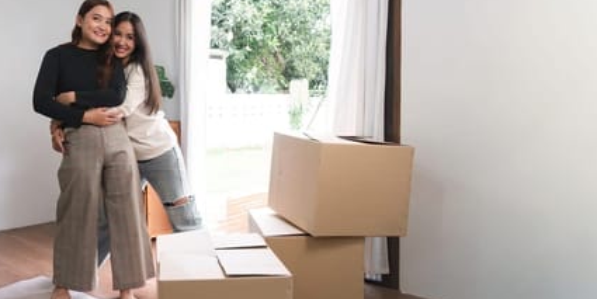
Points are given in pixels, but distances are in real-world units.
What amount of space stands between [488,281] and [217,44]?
7.76 feet

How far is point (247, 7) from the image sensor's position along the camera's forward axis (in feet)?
12.1

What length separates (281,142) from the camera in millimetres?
2619

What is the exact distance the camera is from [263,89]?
3647 mm

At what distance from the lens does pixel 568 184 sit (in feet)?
7.19

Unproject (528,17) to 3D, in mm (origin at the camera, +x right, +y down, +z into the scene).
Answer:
(976, -559, 2251)

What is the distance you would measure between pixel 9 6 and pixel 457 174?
3295 mm

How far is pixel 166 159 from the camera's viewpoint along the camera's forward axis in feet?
9.35

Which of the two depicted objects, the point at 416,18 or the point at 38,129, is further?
the point at 38,129

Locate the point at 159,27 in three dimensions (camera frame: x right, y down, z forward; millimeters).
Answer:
(-1008, -892, 4012)

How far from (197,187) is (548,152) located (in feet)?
7.56

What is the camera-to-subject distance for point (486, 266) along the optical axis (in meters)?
2.45

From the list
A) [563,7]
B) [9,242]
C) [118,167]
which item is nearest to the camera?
[563,7]

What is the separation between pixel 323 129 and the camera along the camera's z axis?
121 inches

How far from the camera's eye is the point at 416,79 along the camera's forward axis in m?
2.65

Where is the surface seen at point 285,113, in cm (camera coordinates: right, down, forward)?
(-8, -23, 349)

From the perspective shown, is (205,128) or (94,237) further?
(205,128)

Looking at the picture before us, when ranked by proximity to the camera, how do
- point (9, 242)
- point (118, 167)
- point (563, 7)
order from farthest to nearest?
point (9, 242), point (118, 167), point (563, 7)

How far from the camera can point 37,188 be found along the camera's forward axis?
4.23 meters

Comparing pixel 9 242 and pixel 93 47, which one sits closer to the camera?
pixel 93 47

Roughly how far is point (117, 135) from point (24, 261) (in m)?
1.20

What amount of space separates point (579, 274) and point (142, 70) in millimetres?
2151

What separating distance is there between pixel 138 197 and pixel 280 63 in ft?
4.37
